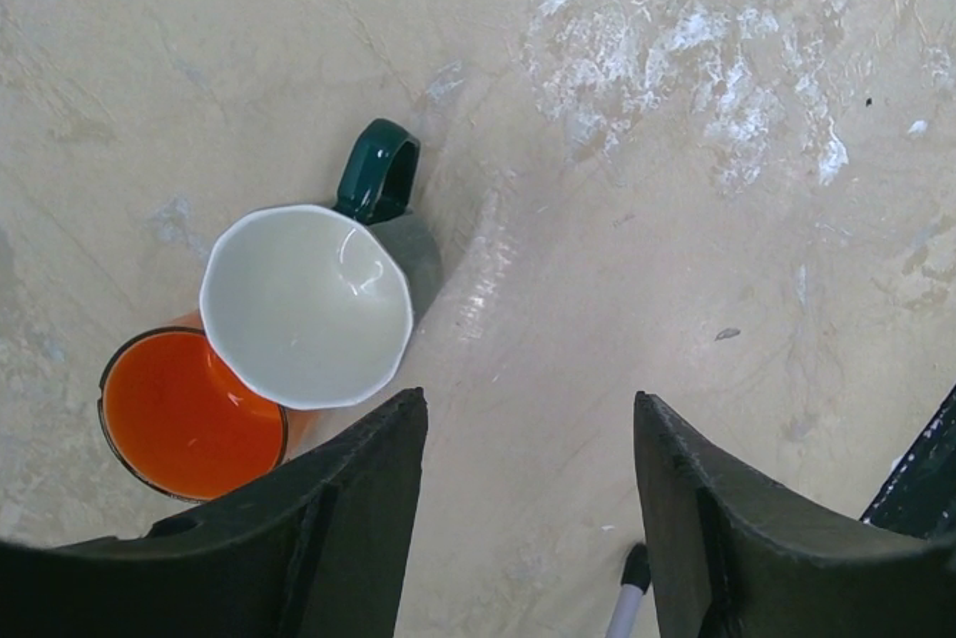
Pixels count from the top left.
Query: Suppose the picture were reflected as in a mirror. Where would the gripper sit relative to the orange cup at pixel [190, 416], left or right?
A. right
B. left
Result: B
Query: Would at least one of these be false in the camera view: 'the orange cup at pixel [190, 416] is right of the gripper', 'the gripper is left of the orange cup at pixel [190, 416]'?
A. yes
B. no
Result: A
